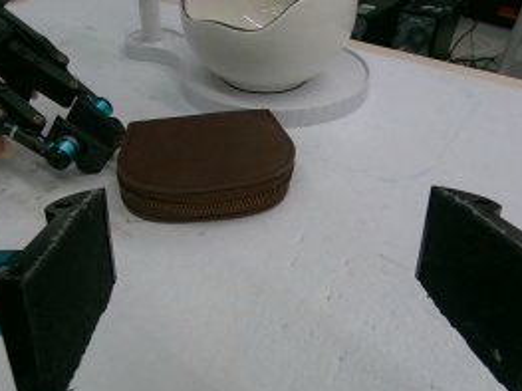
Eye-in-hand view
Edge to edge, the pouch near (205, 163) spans 10.1 centimetres.
